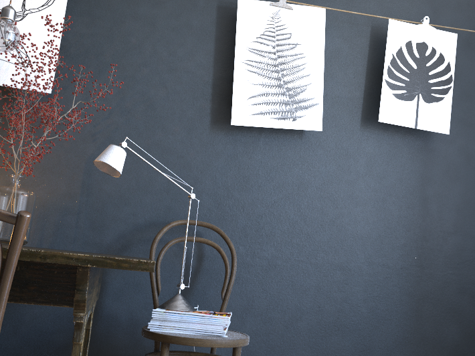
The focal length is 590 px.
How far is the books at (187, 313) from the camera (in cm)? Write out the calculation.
Opposite edges: (151, 312), (231, 315)
True span ~ 32.9 cm
Span in the image = sqrt((231 - 151)**2 + (315 - 312)**2) = 80 px
Distance from the camera = focal length * true span / span in the image = 590 * 32.9 / 80 = 242.6 cm
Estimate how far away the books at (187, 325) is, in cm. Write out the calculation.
Opposite edges: (147, 325), (227, 330)
True span ~ 33.0 cm
Span in the image = sqrt((227 - 147)**2 + (330 - 325)**2) = 80 px
Distance from the camera = focal length * true span / span in the image = 590 * 33.0 / 80 = 243.4 cm
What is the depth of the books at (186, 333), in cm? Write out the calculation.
Opposite edges: (147, 330), (226, 335)
True span ~ 32.5 cm
Span in the image = sqrt((226 - 147)**2 + (335 - 330)**2) = 79 px
Distance from the camera = focal length * true span / span in the image = 590 * 32.5 / 79 = 242.7 cm
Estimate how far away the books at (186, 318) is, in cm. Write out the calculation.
Opposite edges: (152, 316), (230, 320)
True span ~ 32.3 cm
Span in the image = sqrt((230 - 152)**2 + (320 - 316)**2) = 78 px
Distance from the camera = focal length * true span / span in the image = 590 * 32.3 / 78 = 244.3 cm
